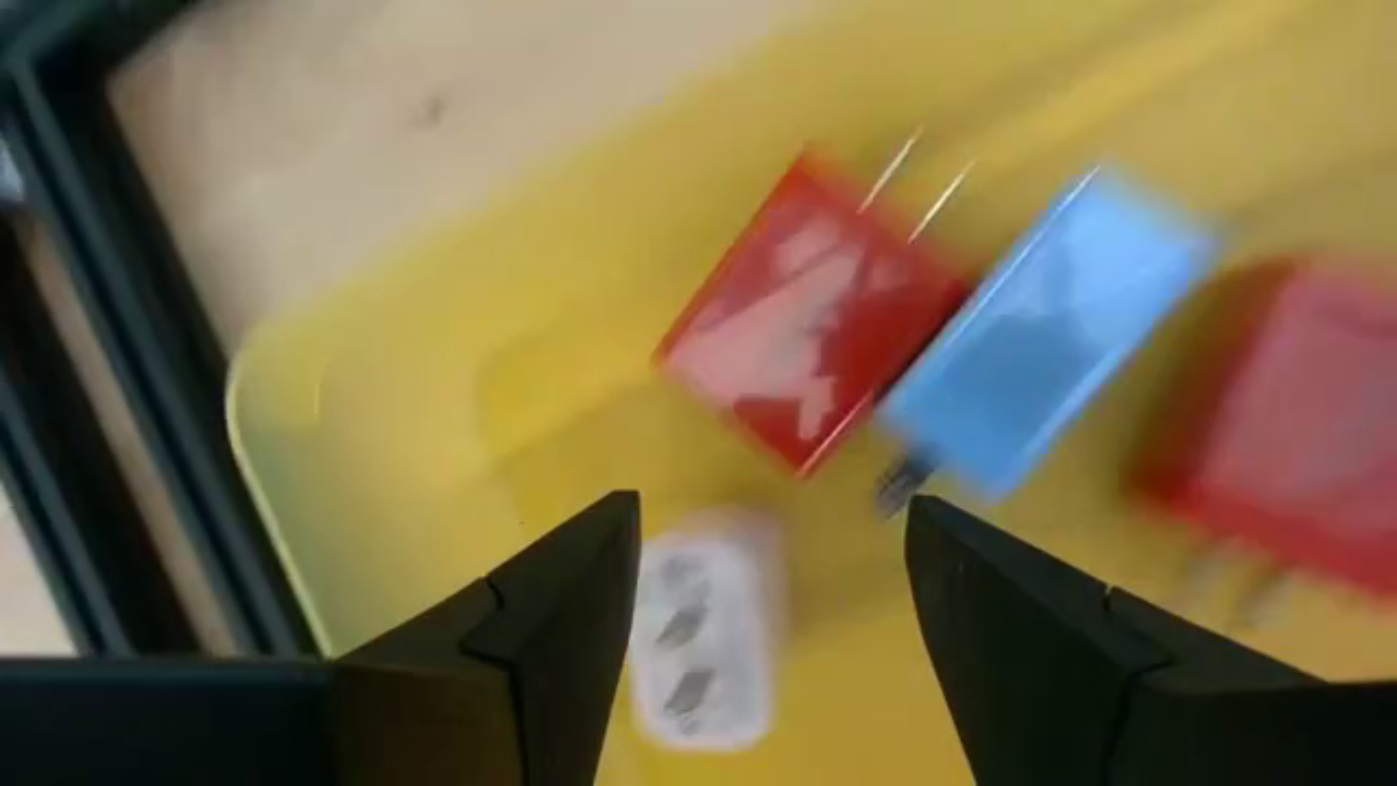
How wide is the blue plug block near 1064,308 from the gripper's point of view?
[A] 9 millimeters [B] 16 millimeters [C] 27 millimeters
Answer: [C] 27 millimeters
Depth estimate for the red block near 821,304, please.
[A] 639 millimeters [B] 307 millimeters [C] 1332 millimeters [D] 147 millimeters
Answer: [D] 147 millimeters
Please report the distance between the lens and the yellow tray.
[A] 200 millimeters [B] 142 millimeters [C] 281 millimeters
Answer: [A] 200 millimeters
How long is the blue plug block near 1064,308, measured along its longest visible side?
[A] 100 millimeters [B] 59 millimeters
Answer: [B] 59 millimeters
